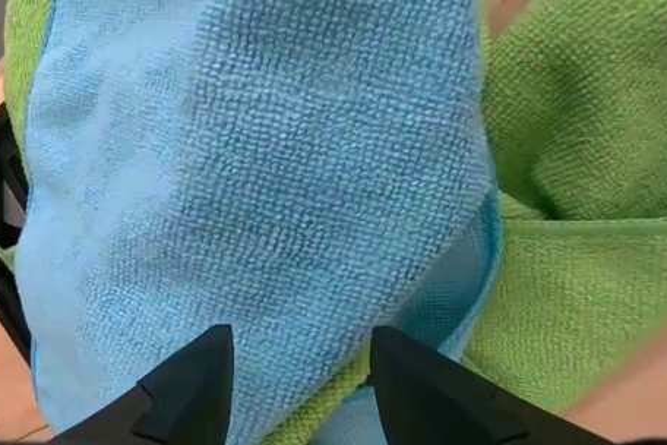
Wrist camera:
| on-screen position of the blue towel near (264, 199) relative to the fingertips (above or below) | above |
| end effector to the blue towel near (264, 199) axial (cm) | 1.0 |
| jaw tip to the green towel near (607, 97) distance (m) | 0.110 |
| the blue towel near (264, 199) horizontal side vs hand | left |
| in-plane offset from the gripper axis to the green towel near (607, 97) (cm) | 8.5 right, 5.5 up |
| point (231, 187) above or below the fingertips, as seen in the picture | above |
